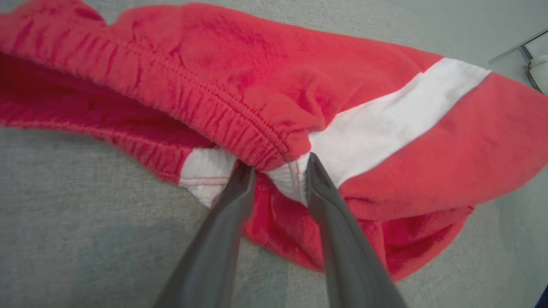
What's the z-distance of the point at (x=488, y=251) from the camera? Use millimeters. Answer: 191
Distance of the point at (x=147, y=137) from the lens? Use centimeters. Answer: 9.0
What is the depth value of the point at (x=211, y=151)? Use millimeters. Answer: 96
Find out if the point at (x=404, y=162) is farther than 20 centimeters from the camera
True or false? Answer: False
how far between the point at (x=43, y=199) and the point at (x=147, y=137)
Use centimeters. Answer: 4.5
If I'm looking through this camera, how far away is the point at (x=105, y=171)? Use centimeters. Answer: 8.9
